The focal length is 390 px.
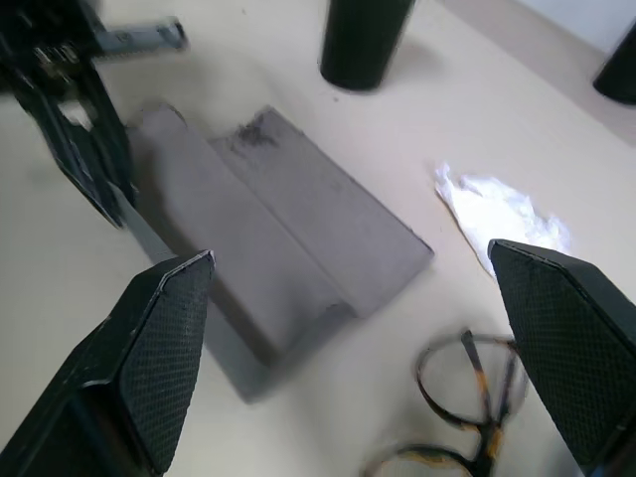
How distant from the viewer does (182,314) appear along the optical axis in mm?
80

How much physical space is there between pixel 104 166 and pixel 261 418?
0.135 meters

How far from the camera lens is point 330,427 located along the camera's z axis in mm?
169

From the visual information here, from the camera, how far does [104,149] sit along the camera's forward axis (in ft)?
0.600

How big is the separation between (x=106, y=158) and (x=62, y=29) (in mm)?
58

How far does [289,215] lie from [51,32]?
0.144 metres

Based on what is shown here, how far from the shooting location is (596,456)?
6.4 centimetres

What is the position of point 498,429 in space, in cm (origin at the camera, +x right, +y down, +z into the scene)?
(8.6, 8.9, 18.1)

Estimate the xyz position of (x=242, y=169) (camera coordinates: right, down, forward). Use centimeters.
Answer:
(-4.6, -4.5, 25.5)

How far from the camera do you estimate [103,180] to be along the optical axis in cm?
18.1

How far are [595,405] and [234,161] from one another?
0.758ft

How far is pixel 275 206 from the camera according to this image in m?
0.241

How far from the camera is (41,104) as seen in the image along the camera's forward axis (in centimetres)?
17.3

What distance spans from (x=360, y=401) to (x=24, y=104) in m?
0.204

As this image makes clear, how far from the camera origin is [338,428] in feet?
0.556

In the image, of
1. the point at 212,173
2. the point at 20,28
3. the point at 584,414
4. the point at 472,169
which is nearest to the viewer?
the point at 584,414

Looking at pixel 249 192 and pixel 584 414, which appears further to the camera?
pixel 249 192

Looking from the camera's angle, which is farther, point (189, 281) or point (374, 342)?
point (374, 342)

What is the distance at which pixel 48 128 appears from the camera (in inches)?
6.85

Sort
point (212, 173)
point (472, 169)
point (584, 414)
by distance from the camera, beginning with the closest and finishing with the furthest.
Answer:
point (584, 414)
point (212, 173)
point (472, 169)

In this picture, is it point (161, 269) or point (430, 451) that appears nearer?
point (161, 269)

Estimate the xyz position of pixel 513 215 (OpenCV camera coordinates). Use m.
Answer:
(0.136, -0.016, 0.266)
